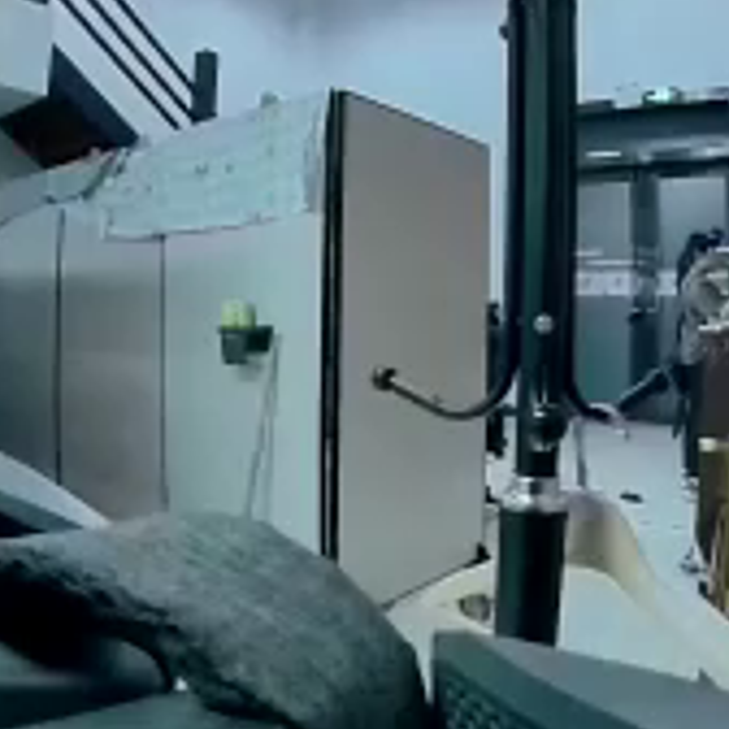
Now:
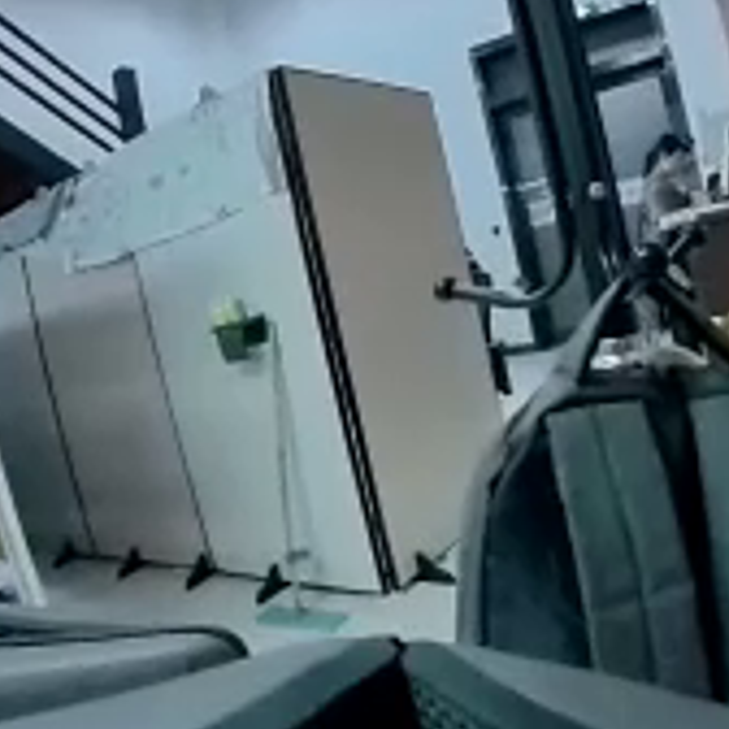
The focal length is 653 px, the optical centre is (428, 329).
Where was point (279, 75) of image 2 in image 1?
[341, 98]
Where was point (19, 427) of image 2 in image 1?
[15, 375]
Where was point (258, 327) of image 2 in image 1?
[262, 337]
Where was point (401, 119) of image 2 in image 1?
[451, 166]
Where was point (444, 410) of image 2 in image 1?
[424, 461]
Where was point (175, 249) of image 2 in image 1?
[204, 241]
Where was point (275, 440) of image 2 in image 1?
[253, 451]
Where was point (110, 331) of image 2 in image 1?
[126, 304]
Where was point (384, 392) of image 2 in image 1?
[369, 431]
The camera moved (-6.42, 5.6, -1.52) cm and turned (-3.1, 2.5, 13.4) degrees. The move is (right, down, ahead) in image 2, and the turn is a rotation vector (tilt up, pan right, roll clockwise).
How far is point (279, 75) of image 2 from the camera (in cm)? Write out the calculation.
Match in image 1: (341, 98)
Lens distortion: too large to triangulate
Depth by eye: about 187.5 cm
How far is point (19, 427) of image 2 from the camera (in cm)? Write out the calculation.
Match in image 1: (15, 375)
Lens distortion: too large to triangulate
Depth by eye: about 297.4 cm
